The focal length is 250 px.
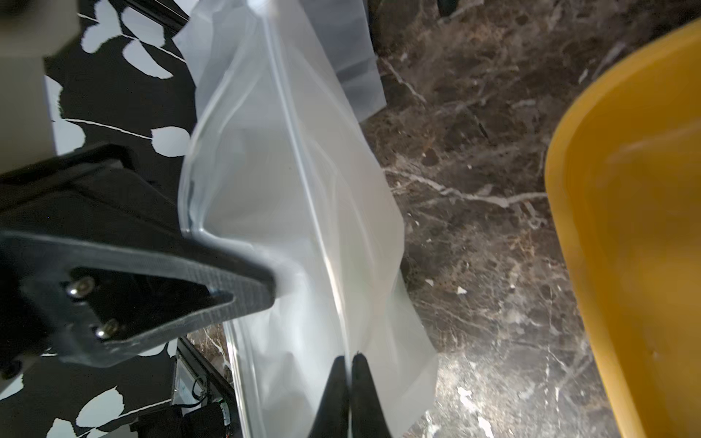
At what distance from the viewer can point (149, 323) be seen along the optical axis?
0.307ft

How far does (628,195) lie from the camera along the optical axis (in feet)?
0.51

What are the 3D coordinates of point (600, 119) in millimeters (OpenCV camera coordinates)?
(134, -52, 130)

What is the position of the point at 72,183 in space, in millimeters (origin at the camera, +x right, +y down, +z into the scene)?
(-101, -14, 91)

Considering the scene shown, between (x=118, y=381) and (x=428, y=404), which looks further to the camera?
(x=118, y=381)

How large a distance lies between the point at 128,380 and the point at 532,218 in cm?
85.4

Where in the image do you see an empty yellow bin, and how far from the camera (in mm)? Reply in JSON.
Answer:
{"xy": [627, 227], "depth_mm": 154}

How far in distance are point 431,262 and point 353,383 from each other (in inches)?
6.95

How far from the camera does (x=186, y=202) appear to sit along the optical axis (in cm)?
9.0

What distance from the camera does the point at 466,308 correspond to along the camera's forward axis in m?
0.21

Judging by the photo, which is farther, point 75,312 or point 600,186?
point 600,186

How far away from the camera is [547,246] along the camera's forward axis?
0.18 meters

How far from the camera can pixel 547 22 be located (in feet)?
0.62

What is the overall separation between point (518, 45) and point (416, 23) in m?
0.11

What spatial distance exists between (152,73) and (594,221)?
82.3 cm

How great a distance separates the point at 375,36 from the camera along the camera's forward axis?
299 mm

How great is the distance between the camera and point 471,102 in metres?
0.22

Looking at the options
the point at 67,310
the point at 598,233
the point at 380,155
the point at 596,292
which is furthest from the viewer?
the point at 380,155
